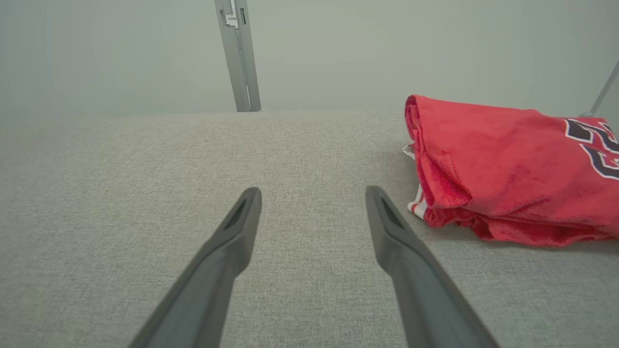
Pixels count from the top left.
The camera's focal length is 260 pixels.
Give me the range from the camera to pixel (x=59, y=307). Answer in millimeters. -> around 178 millimeters
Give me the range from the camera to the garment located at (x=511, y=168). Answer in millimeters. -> around 199 millimeters
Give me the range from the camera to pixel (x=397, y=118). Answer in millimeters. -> around 419 millimeters
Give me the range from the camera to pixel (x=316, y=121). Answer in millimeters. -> around 410 millimeters
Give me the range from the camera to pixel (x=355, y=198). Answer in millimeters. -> around 258 millimeters
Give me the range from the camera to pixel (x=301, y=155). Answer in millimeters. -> around 320 millimeters
